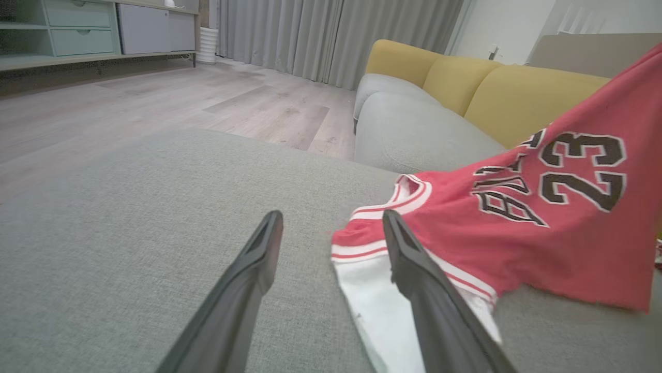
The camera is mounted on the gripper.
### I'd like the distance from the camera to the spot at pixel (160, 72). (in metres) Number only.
2.113

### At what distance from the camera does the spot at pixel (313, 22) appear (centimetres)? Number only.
316.6

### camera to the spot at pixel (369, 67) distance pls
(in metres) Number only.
2.655

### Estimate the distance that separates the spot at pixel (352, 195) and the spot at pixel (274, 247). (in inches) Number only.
10.1

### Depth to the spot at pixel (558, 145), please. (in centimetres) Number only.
26.3

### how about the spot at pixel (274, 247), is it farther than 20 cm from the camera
nope

